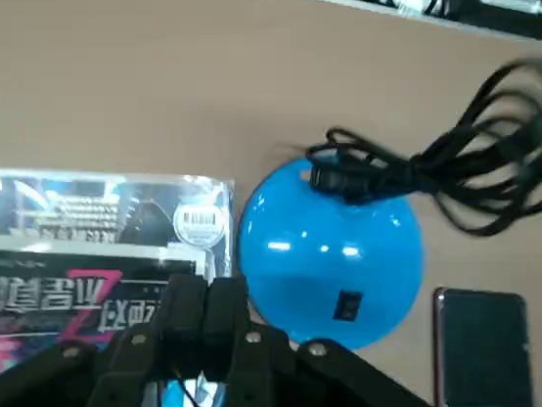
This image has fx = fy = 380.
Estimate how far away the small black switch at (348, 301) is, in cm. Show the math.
Physical size ≈ 1.9 cm
Edge pixels: (344, 320), (351, 291)
Size in pixels = √((351 - 344)² + (320 - 291)²) = 30 px
Depth = focal length × physical size / size in pixels = 380 × 1.9 / 30 = 24.1 cm
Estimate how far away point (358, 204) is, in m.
0.25
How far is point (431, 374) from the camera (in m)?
0.27
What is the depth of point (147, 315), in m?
0.23
